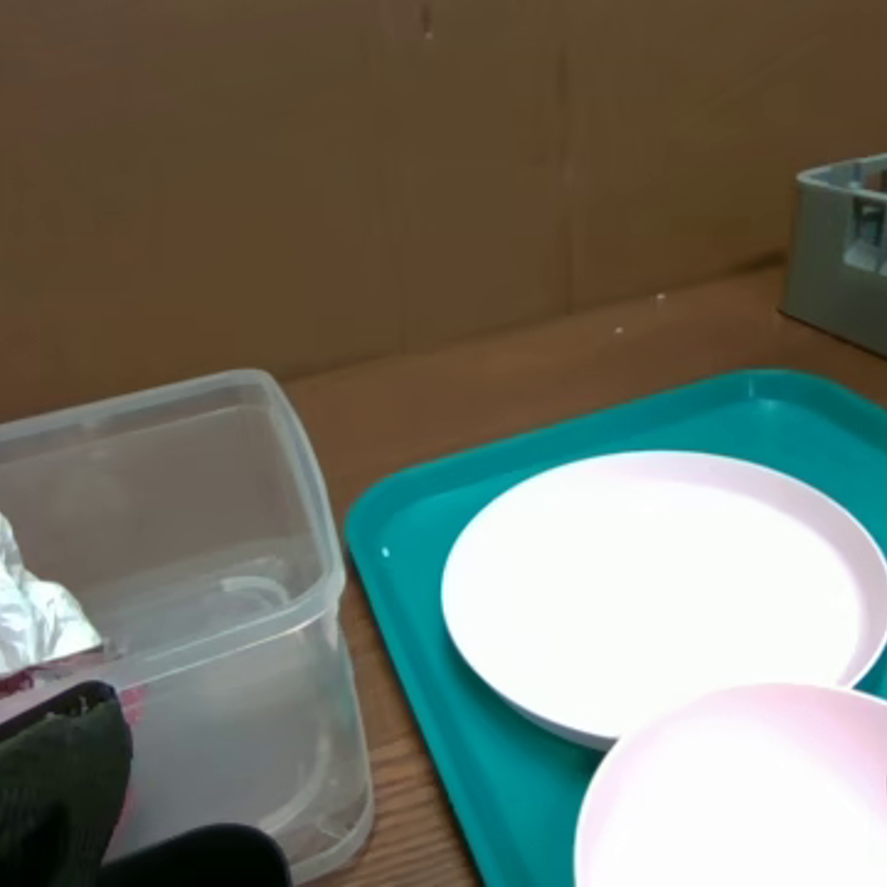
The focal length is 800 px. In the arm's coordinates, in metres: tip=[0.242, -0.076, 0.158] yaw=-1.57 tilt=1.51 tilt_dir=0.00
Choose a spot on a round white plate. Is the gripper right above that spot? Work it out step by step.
Round white plate: at (664, 577)
Where the gripper would land: below the picture
Offset right in the picture ≈ 0.055 m
Offset up in the picture ≈ 0.219 m
Picture right, in the arm's axes = (cos(yaw), sin(yaw)) = (cos(-1.57), sin(-1.57)) = (0.001, -1.000)
Picture up, in the arm's axes = (-sin(yaw), cos(yaw)) = (1.000, 0.001)
Move = offset right × picture right + offset up × picture up = 0.055 × (0.001, -1.000) + 0.219 × (1.000, 0.001) = (0.219, -0.055) m
Goal = tip + move = (0.242, -0.076) + (0.219, -0.055) = (0.461, -0.131) m
Distance to move = √(0.219² + (-0.055)²) = 0.226 m
Lined up (within 0.02 m)? 0.226 ≥ 0.02, so no
